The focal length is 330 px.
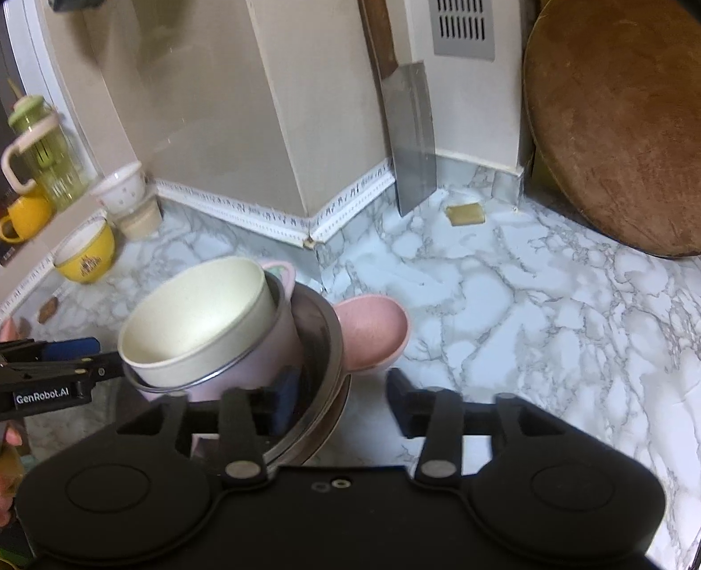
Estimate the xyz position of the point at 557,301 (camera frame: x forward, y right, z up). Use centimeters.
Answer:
(30.2, 22.0, -1.6)

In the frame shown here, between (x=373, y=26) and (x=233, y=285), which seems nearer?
(x=233, y=285)

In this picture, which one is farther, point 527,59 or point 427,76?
point 427,76

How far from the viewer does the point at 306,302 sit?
0.797 ft

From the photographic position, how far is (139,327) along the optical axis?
186 millimetres

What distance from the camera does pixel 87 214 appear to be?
0.494 meters

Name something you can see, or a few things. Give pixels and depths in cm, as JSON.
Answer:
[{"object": "pink bowl", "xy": [260, 355], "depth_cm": 16.5}, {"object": "pink dish", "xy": [376, 332], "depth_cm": 25.6}]

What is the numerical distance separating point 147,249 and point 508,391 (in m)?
0.576

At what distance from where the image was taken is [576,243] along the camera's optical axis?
1.169 feet

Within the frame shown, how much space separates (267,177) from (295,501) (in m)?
0.320

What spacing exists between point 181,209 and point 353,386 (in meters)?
0.421

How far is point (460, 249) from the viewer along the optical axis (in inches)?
14.88

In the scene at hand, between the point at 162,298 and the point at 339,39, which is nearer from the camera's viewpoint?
the point at 162,298

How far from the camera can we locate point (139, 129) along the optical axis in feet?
1.467

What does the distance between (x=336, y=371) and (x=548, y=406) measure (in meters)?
0.189

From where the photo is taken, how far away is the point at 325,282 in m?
0.363

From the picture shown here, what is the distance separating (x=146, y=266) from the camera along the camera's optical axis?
466 millimetres

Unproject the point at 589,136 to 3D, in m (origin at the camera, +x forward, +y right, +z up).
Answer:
(0.282, 0.279, 0.175)
